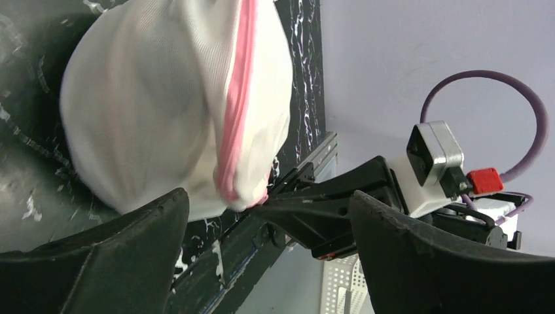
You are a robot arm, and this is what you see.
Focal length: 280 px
The along-axis distance from the fingertips to the bag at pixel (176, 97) works out to 3.8 centimeters.
To be in line with the bag, the fingertips should slide 4.8 centimeters to the left.
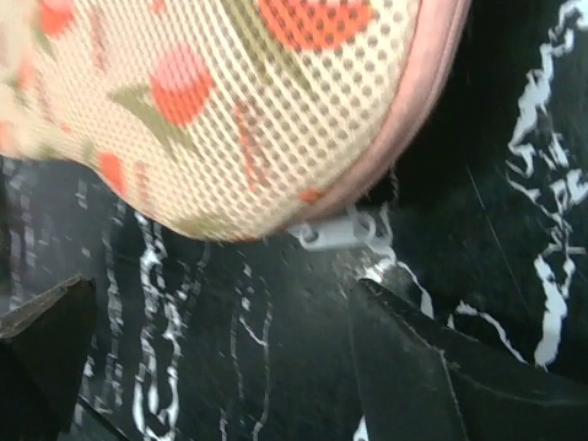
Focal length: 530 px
The along-axis distance from the fingertips to the floral laundry bag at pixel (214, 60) works out to 3.6 centimeters.
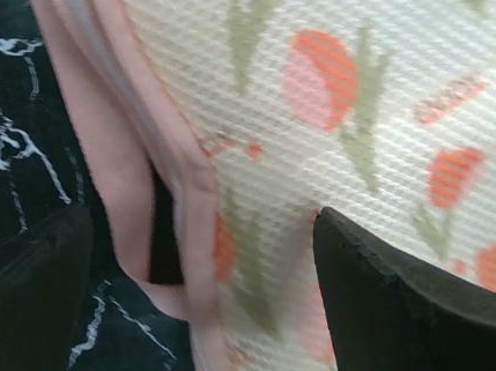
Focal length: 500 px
The along-axis distance from the fingertips to the floral laundry bag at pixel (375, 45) works out to 2.6 centimeters.
